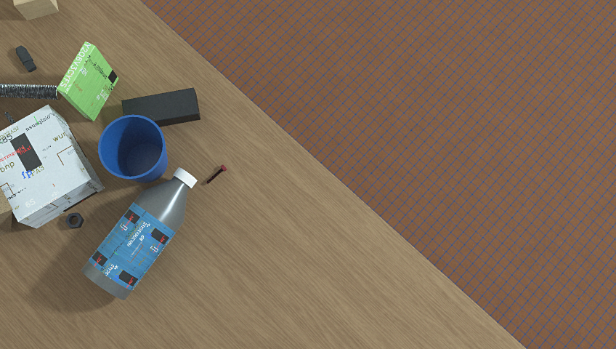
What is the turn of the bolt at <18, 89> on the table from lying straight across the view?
2°.
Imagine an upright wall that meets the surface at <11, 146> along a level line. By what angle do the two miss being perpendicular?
0°.
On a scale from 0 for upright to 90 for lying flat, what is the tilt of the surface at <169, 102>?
90°.
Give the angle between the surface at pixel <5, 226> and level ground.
90°.
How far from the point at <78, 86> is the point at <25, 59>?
6.0 inches.
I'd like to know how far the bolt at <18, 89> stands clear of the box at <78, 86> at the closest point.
1.4 inches.
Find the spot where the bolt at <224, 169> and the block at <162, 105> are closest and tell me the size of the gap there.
2.9 inches.
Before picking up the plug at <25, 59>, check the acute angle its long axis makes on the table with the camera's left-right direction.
56°.
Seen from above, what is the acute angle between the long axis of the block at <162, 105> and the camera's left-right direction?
11°.
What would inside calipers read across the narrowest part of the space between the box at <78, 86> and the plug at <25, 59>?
3.8 inches.
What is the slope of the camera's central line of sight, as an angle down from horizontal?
77°.
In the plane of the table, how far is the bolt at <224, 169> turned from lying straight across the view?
44°.
